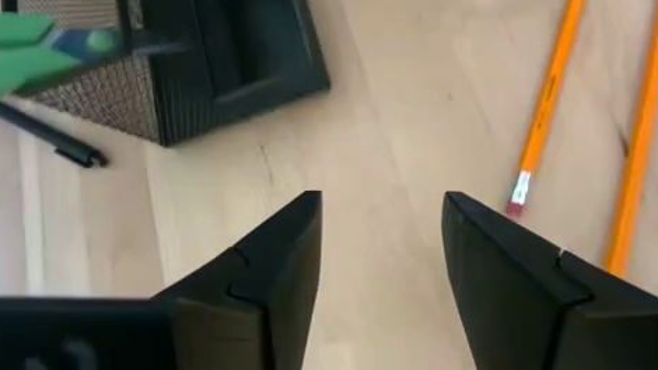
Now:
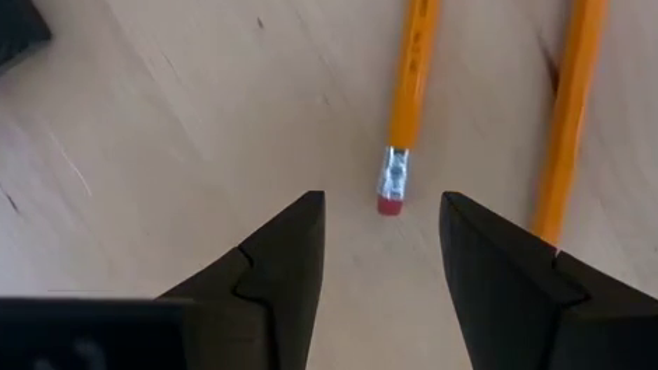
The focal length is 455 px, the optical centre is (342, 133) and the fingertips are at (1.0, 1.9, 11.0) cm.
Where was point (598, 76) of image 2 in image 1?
[654, 151]
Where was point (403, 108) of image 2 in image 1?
[531, 149]
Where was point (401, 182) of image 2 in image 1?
[523, 193]
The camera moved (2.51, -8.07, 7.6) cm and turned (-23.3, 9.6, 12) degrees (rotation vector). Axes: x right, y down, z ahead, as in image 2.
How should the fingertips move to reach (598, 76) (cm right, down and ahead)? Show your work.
Same point in image 1: (654, 151)
Lens distortion: small
Corrected for the turn = (654, 151) rotated by (23.3, -9.6, -12) degrees = (553, -93)
Shift in y = -93 - 76 = -169 px
Pixels from centre = -93 - 133 = -226 px
Depth = (focal length * move down - pixels from centre * move ahead) / shift = (455 * (-8.07) - (-226) * 7.6) / (-169) = (-3671.85 - (-1717.6)) / (-169) = -1954.25 / (-169) = 11.6 cm
Right of the camera = (x - centre x) * depth / focal length = (598 - 342) * 11.6 / 455 = 6.5 cm
Down from the camera = (y - centre y) * depth / focal length = (76 - 133) * 11.6 / 455 = -1.5 cm
From the fingertips = (right, down, depth) - fingertips = (6.5, -1.5, 11.6) - (1.0, 1.9, 11.0) = (5.5, -3.4, 0.6) cm
If I closed now, would that point be between the fingertips? no
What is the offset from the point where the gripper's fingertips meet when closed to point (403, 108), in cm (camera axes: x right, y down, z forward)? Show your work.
Same point in image 1: (531, 149)
Lens distortion: small
Corrected for the turn = (531, 149) rotated by (23.3, -9.6, -12) degrees = (438, -73)
Shift in y = -73 - 108 = -181 px
Pixels from centre = -73 - 133 = -206 px
Depth = (focal length * move down - pixels from centre * move ahead) / shift = (455 * (-8.07) - (-206) * 7.6) / (-181) = (-3671.85 - (-1565.6)) / (-181) = -2106.25 / (-181) = 11.6 cm
Right of the camera = (x - centre x) * depth / focal length = (403 - 342) * 11.6 / 455 = 1.6 cm
Down from the camera = (y - centre y) * depth / focal length = (108 - 133) * 11.6 / 455 = -0.6 cm
From the fingertips = (right, down, depth) - fingertips = (1.6, -0.6, 11.6) - (1.0, 1.9, 11.0) = (0.6, -2.5, 0.6) cm
If I closed now, would that point be between the fingertips? no
